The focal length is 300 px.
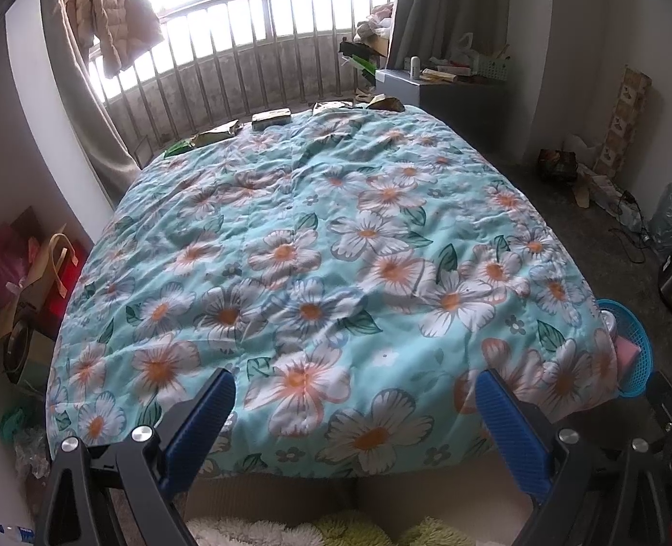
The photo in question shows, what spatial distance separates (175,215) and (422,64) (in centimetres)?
135.7

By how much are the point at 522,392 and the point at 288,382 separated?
16.0 cm

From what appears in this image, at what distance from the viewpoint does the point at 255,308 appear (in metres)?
0.228

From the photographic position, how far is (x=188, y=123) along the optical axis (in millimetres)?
1919

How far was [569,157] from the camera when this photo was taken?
1064 mm

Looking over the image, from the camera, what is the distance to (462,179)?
1.069ft

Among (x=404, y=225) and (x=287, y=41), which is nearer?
(x=404, y=225)

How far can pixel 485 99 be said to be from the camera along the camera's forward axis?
1095mm

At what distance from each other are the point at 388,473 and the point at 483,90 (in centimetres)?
147.1

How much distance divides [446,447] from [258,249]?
22.5 centimetres

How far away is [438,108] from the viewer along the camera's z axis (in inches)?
41.86

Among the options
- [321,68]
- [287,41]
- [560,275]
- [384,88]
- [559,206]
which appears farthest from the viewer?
[321,68]

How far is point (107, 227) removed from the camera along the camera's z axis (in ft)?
1.165

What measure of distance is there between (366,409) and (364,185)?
24.8 cm

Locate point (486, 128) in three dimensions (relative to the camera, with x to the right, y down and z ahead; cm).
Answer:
(74.3, -74.3, 122.9)

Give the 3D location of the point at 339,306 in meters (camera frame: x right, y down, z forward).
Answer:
(0.003, 0.025, 0.219)

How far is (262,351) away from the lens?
20.4cm

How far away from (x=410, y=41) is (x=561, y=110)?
0.873 m

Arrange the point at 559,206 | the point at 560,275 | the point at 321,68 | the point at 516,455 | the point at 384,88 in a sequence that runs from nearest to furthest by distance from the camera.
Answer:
the point at 516,455 → the point at 560,275 → the point at 559,206 → the point at 384,88 → the point at 321,68

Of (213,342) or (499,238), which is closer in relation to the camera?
(213,342)

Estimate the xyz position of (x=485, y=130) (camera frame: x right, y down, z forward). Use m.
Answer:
(0.734, -0.730, 1.232)

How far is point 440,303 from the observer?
219 millimetres

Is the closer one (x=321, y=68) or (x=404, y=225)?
(x=404, y=225)
